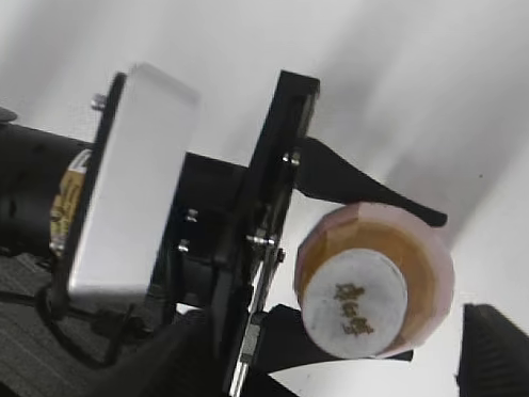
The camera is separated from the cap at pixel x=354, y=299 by 14.2 cm.
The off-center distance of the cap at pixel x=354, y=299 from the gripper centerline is 0.5 cm to the right.
